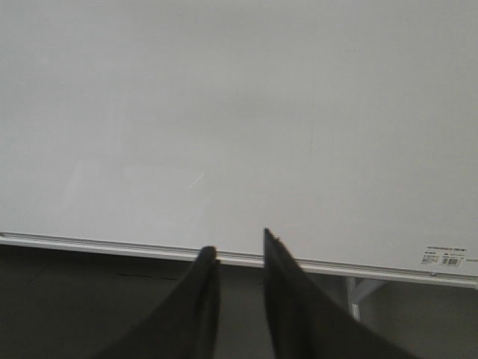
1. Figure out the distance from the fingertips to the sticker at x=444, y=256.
38.2 centimeters
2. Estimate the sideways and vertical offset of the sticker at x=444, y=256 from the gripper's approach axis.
right: 23.2 centimeters / down: 16.5 centimeters
